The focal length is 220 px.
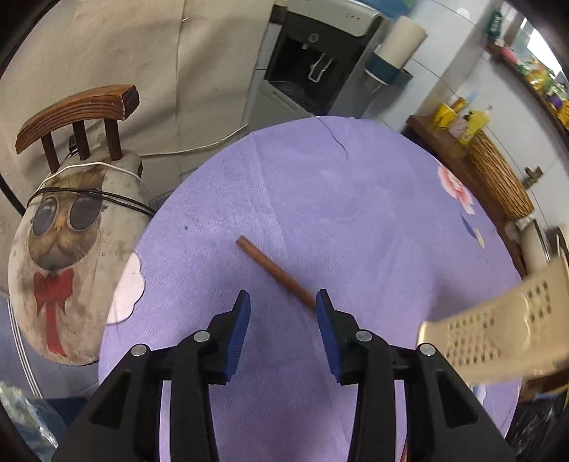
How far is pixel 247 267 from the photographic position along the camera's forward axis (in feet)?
0.485

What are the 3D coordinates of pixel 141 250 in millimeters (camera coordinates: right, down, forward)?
(-100, 8, 130)

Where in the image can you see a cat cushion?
[64,248]

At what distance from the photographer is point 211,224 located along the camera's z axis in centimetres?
15.5

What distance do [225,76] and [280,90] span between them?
8.04 inches

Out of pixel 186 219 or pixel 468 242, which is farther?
pixel 468 242

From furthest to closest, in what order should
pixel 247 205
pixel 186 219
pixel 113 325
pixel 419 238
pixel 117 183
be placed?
1. pixel 117 183
2. pixel 419 238
3. pixel 247 205
4. pixel 186 219
5. pixel 113 325

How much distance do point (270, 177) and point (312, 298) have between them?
0.112 m

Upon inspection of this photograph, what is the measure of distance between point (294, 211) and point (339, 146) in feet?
0.419

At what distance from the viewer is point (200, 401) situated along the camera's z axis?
4.6cm

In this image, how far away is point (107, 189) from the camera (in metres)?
0.240

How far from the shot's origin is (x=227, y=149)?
0.641ft

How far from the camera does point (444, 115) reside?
2.036ft

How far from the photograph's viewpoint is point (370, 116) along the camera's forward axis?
720 millimetres

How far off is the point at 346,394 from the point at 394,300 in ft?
0.302

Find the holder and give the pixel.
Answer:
[498, 337]

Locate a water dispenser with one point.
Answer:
(312, 57)

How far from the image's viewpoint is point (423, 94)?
512 millimetres

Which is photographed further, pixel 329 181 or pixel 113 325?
pixel 329 181

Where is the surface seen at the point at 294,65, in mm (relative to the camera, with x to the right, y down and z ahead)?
(35, -592, 569)
